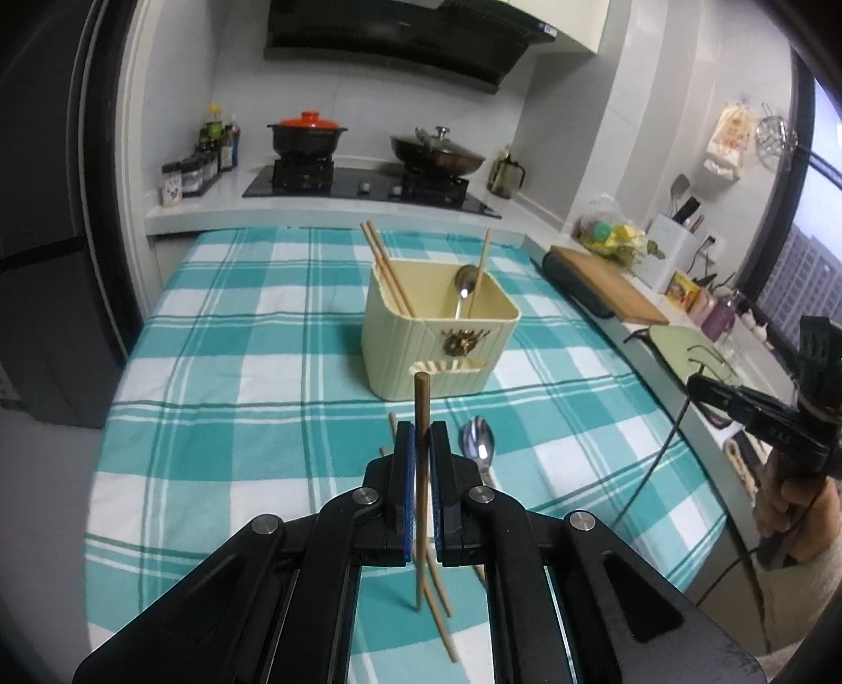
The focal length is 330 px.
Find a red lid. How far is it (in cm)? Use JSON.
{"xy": [308, 119], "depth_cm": 72.7}
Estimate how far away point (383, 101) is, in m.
0.954
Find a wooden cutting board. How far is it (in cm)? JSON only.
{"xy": [598, 274], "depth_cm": 70.1}
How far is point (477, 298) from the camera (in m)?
0.429
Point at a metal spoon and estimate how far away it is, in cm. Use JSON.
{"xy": [478, 438], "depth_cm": 34.1}
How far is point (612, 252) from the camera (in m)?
0.880
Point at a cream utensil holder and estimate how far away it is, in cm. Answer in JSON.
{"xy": [460, 352], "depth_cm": 35.0}
